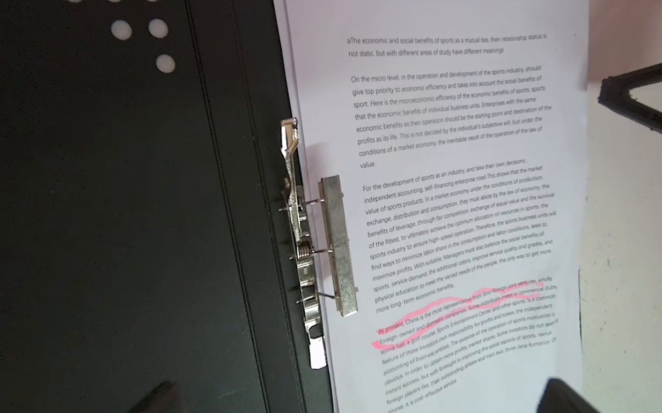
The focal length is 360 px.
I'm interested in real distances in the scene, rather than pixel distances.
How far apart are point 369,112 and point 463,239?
104mm

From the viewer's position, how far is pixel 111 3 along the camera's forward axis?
165mm

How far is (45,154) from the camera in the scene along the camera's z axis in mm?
164

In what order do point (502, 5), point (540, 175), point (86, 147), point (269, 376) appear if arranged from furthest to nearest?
point (540, 175) → point (502, 5) → point (269, 376) → point (86, 147)

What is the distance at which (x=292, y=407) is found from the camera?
0.699 feet

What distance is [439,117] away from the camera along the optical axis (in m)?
0.22

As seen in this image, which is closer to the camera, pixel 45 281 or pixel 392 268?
pixel 45 281

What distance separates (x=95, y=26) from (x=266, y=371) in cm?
17.9

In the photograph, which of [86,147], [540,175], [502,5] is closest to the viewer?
[86,147]

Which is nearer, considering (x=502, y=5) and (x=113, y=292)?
(x=113, y=292)

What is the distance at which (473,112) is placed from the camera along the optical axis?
0.23 metres

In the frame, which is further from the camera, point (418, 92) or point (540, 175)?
point (540, 175)

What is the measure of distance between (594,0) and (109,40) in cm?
32.1

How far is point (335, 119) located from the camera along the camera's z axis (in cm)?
20.2

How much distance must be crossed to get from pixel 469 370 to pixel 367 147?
6.60 inches

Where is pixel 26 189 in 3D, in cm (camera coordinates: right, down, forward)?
(-13.0, -0.7, 16.4)

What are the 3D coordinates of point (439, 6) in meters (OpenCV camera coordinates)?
(0.067, -0.115, 0.215)

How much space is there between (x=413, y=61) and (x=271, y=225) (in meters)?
0.12

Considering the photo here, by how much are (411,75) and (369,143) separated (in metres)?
0.05

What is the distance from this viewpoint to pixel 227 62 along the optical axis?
18.2cm

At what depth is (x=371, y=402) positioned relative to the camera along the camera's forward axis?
22.9 cm

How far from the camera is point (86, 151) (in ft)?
0.55

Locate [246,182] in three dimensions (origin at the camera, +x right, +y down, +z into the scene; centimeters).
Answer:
(-4.3, -1.2, 19.2)
